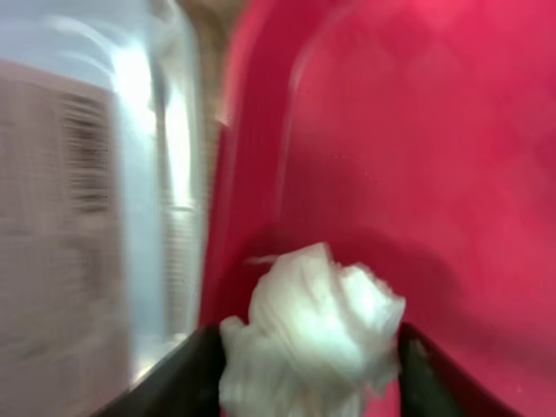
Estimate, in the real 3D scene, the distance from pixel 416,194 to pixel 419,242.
about 14 mm

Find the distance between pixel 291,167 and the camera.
about 115 mm

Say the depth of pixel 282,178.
about 116 mm

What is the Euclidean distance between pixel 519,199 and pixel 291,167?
about 65 mm

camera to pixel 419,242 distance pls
about 105 mm

